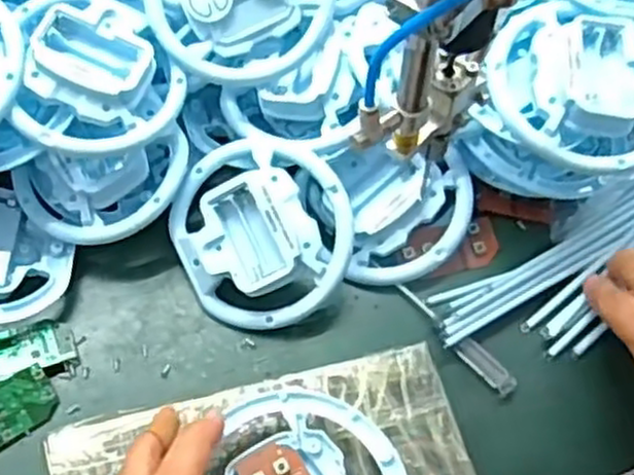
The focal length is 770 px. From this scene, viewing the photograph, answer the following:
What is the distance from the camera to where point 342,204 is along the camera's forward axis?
425 millimetres

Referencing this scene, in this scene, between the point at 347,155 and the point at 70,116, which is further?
the point at 347,155

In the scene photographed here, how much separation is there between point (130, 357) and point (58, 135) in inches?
5.04

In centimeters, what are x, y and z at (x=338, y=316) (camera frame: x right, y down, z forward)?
(1.1, 4.5, 45.0)

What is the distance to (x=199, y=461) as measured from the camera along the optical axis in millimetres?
328

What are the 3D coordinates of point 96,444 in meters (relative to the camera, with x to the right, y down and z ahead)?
(-0.110, 0.103, 0.377)

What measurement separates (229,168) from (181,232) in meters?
0.048

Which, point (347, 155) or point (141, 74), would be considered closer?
point (141, 74)

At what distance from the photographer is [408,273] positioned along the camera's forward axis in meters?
0.447

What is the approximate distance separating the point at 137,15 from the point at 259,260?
153 mm

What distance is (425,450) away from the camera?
1.272 feet

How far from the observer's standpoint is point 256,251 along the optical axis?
422 millimetres

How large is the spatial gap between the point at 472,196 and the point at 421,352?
101 millimetres

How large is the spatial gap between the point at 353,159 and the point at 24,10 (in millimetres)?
204

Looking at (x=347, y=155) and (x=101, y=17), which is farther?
(x=347, y=155)

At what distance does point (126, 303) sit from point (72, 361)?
4.4 centimetres

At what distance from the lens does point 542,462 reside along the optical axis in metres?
0.412

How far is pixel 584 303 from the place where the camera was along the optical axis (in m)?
0.440

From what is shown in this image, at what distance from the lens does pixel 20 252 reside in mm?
434

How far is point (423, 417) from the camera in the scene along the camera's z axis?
39.4 centimetres

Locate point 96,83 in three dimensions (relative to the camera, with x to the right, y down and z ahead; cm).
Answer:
(-11.6, -8.1, 39.6)
